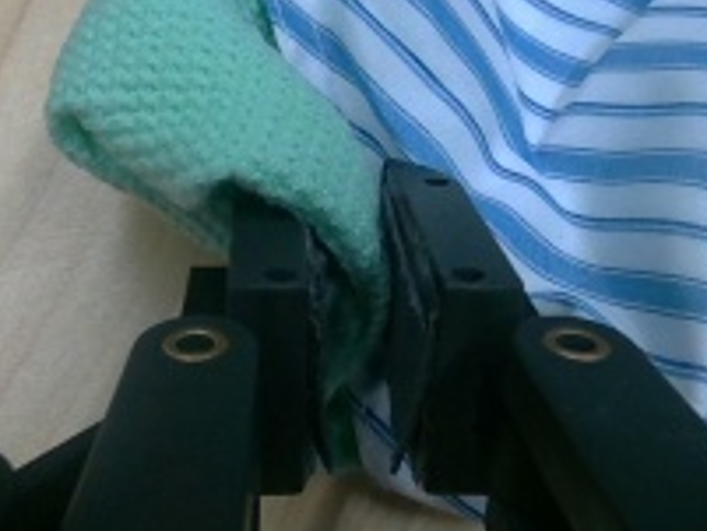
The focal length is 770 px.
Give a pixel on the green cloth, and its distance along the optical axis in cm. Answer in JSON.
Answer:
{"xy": [216, 103], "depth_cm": 8.9}

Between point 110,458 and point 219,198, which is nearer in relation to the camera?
point 110,458

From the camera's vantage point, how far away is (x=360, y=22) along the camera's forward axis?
0.107 m

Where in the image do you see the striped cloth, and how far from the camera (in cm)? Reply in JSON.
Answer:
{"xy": [603, 47], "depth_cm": 12.9}

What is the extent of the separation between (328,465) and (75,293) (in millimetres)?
46

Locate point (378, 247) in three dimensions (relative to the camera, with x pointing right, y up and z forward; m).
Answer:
(0.003, 0.002, 0.097)

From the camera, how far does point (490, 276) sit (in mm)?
79

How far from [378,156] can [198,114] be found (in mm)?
28

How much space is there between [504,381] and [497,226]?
0.132 feet

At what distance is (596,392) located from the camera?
6.8 cm

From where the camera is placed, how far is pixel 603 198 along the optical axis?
0.373 ft

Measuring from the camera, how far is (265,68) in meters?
0.094

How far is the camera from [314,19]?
4.09 inches

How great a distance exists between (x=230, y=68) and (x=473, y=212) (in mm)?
34

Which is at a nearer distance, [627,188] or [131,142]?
[131,142]

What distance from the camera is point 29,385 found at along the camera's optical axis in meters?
0.105

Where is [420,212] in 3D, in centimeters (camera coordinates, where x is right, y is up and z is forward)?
(0.8, 0.6, 9.1)

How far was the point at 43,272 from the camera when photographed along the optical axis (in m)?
0.112

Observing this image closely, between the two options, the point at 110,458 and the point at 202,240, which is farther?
the point at 202,240
